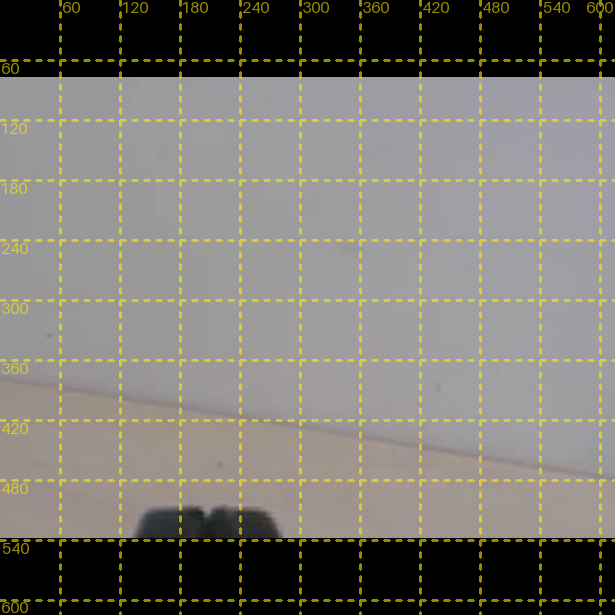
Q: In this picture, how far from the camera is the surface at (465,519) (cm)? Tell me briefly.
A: It's 66.9 cm away.
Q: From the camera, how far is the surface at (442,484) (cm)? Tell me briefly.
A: Looks like 70.4 cm.
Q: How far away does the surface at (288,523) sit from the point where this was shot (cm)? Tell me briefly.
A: 61.3 cm from the camera.
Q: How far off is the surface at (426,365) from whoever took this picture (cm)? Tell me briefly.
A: 73.1 cm from the camera.
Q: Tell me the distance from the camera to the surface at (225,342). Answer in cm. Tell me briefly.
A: The camera is 70.7 cm from the surface at (225,342).
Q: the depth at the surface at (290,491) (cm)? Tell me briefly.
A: Approximately 64.7 cm.
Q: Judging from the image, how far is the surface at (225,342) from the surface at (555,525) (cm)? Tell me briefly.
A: Around 22.8 cm.
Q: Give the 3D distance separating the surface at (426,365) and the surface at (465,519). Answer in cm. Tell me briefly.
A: Around 10.8 cm.
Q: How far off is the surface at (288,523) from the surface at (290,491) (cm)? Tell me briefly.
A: I get 3.6 cm.
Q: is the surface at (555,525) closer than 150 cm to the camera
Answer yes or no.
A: Yes.
